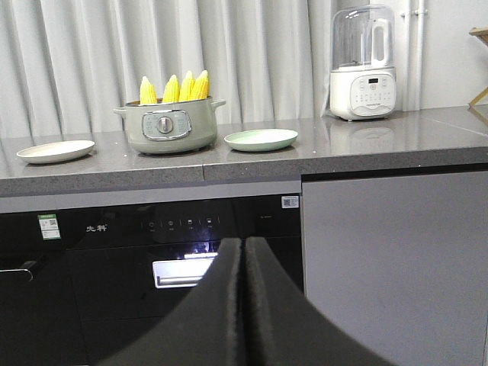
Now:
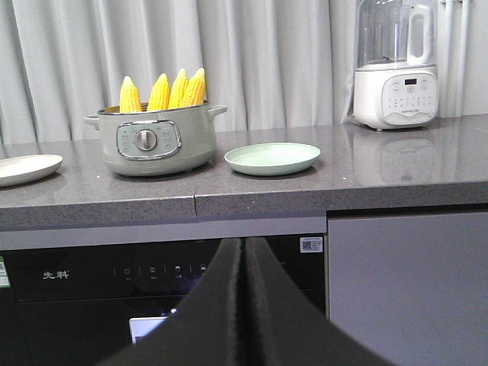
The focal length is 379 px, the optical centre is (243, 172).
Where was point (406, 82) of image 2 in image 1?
[370, 81]
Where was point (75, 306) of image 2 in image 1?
[110, 252]
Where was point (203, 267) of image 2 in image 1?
[209, 220]
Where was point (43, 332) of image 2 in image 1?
[84, 274]
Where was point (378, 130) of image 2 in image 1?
[349, 120]
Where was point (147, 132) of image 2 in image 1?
[166, 118]
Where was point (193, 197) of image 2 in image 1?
[202, 166]
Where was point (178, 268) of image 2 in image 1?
[190, 221]
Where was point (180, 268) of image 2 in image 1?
[191, 221]
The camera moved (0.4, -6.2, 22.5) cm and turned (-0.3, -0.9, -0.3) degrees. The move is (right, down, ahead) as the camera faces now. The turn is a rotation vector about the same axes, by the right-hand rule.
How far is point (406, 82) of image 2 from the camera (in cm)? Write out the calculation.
In image 1: (370, 81)
Lens distortion: small
With the camera's turn undone = (370, 81) rotated by (0.3, 0.9, 0.3) degrees = (377, 79)
Shift in x = 377 − 406 = -29 px
Pixels from centre = 377 − 243 = 134 px
Depth = (focal length × move right − pixels from centre × move ahead) ÷ shift = (379 × 0.4 − 134 × 22.5) ÷ (-29) = (151.6 − 3015) ÷ (-29) = -2863.4 ÷ (-29) = 98.7 cm
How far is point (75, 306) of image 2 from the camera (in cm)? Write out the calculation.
In image 1: (110, 252)
Lens distortion: small
With the camera's turn undone = (110, 252) rotated by (0.3, 0.9, 0.3) degrees = (116, 249)
Shift in y = 249 − 306 = -57 px
Pixels from centre = 249 − 172 = 77 px
Depth = (focal length × move down − pixels from centre × move ahead) ÷ shift = (379 × (-6.2) − 77 × 22.5) ÷ (-57) = (-2349.8 − 1732.5) ÷ (-57) = -4082.3 ÷ (-57) = 71.6 cm
